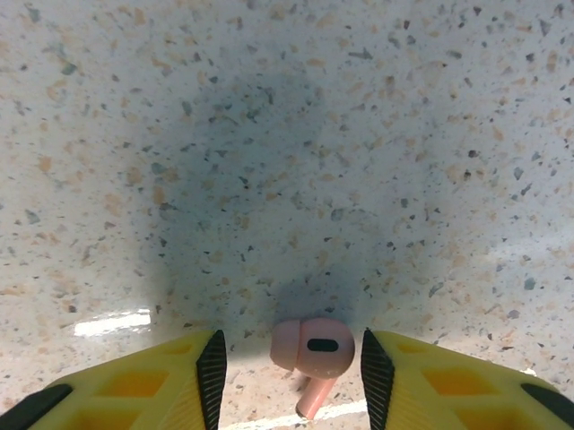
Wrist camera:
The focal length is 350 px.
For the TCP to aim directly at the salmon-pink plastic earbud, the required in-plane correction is 0.5 cm to the right and 0.5 cm up.
